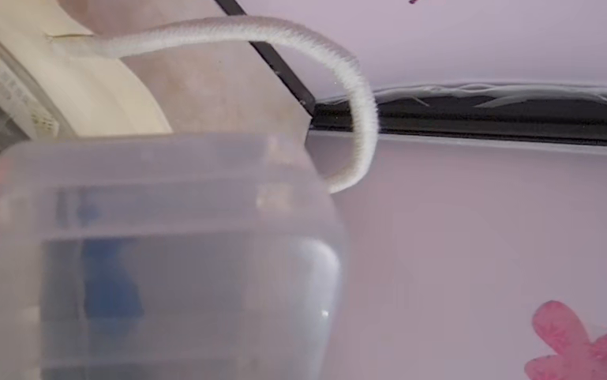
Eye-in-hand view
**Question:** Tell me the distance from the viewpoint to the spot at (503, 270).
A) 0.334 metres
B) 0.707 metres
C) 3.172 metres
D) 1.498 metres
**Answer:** B)

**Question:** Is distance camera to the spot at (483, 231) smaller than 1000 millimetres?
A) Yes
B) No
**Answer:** A)

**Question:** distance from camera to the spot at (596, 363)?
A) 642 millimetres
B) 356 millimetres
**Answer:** A)

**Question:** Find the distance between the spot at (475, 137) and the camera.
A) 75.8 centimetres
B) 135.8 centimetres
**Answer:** A)

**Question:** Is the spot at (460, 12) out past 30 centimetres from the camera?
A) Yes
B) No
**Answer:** A)

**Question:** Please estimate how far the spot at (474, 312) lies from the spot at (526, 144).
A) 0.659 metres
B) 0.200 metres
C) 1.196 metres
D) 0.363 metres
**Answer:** B)

